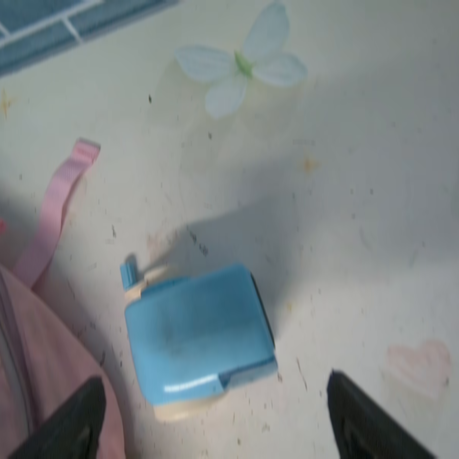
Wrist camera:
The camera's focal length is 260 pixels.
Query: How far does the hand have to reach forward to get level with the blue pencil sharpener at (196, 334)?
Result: 42 millimeters
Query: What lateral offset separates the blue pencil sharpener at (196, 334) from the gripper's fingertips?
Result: left: 7 millimeters
